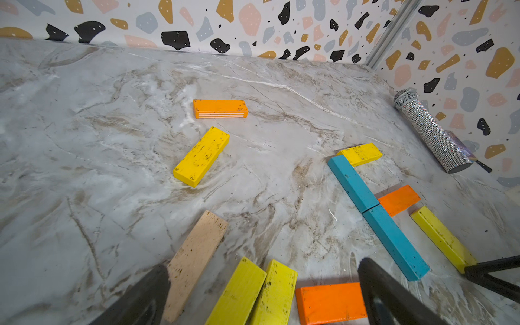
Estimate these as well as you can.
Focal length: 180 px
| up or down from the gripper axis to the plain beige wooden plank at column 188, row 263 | down |
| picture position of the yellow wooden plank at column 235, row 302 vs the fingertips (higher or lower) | lower |
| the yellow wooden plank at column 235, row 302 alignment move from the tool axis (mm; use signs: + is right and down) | -19, 83 |
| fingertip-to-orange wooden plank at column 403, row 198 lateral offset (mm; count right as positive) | 232 |
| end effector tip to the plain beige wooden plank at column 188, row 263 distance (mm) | 101 |
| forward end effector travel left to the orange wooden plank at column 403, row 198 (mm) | 175 |
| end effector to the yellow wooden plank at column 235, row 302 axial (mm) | 31 |
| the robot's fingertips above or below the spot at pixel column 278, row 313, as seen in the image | above |
